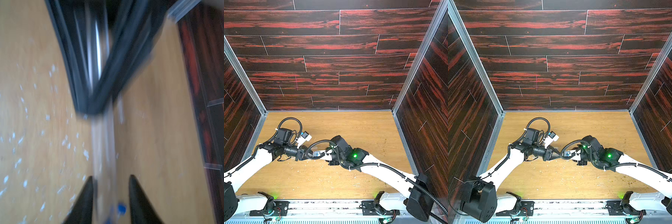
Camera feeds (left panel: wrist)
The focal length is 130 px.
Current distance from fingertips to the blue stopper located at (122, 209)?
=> 9.8 inches
